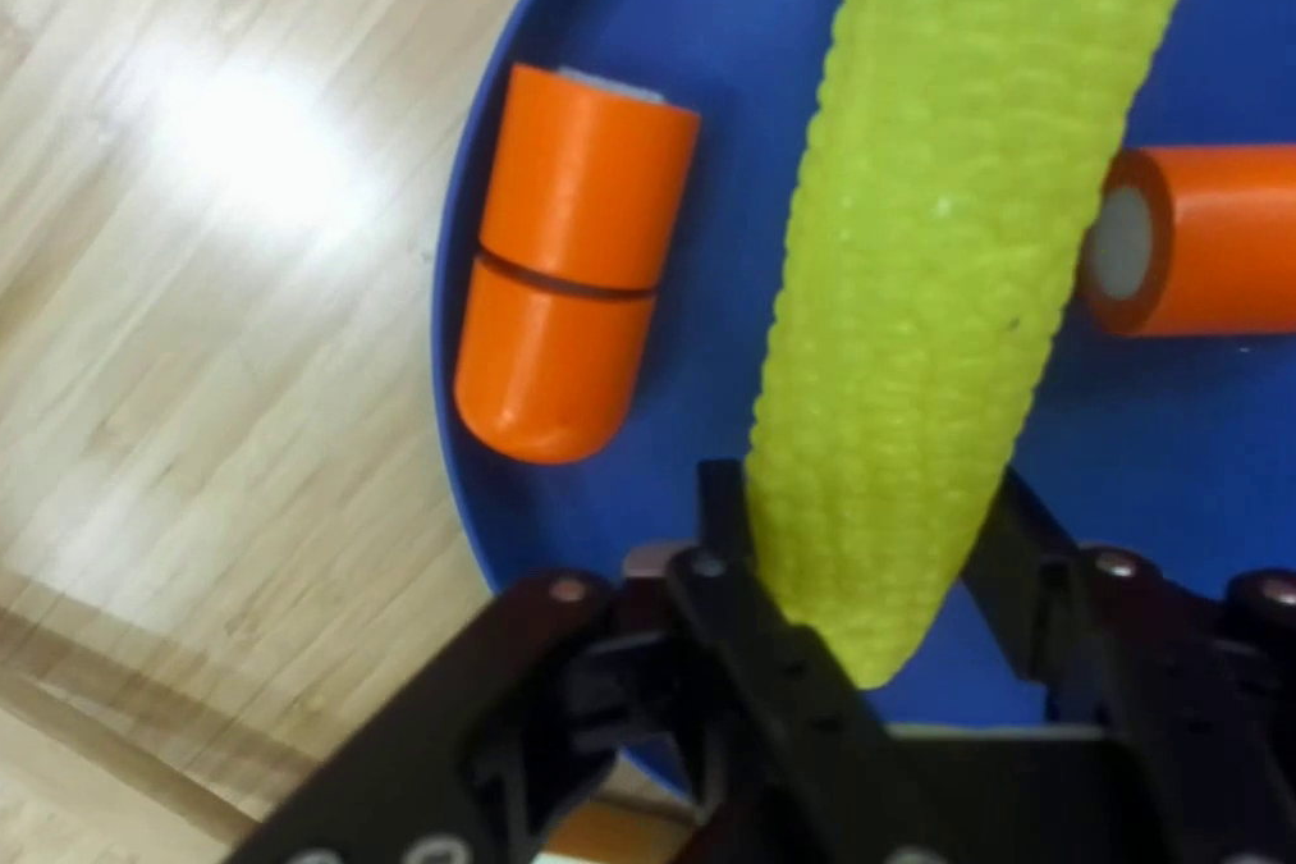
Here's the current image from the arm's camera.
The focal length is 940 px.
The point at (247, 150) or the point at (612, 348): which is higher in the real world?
the point at (612, 348)
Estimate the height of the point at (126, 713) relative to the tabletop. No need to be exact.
roughly 0 cm
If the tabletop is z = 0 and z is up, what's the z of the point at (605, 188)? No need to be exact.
roughly 3 cm
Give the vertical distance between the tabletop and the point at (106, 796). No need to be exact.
roughly 2 cm
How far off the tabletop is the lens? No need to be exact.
roughly 19 cm
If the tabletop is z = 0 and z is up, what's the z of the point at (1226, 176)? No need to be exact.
roughly 2 cm
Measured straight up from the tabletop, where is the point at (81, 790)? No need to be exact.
roughly 2 cm
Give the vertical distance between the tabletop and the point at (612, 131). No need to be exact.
roughly 3 cm
